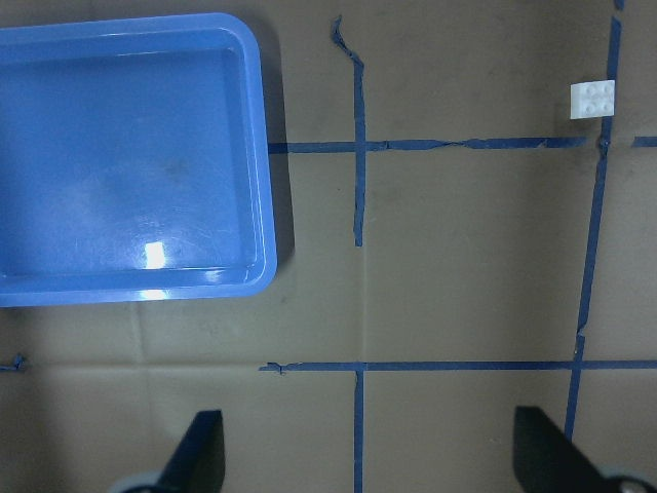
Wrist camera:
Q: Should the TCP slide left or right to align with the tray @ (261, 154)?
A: left
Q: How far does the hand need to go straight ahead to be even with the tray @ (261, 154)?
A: 29.9 centimeters ahead.
